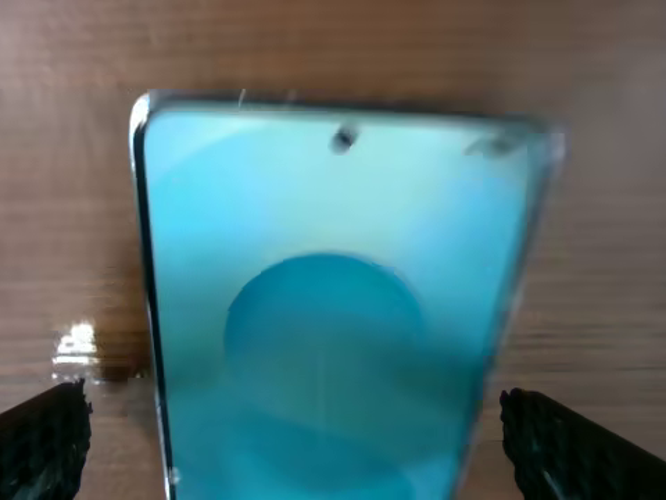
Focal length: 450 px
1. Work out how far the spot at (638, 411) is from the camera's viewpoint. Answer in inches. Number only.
4.7
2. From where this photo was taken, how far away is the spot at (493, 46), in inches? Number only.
3.1
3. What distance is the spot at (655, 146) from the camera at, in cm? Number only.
9.0
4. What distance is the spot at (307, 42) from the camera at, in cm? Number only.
7.6
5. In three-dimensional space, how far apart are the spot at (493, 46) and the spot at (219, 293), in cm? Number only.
6.7
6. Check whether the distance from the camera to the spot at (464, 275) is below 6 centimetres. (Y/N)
N.
